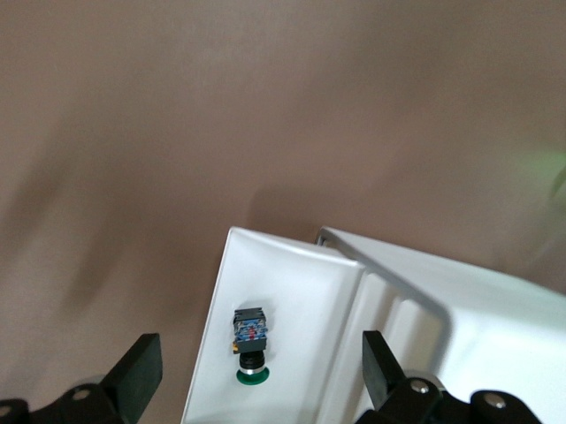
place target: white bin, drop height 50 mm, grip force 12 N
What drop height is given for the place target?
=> 50 mm
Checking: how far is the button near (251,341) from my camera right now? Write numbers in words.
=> thirty-six centimetres
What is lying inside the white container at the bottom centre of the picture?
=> A green push button switch
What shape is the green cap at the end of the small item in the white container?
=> The green cap is round, like a disc.
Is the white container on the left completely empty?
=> No
